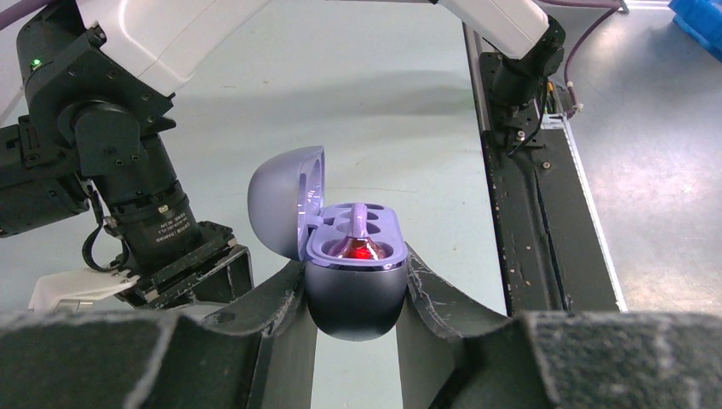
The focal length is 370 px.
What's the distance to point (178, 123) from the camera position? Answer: 537mm
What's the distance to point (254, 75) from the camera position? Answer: 590mm
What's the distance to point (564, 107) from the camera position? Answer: 549mm
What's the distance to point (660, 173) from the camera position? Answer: 494mm
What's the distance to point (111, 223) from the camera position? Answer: 282mm
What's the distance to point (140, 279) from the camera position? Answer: 280mm
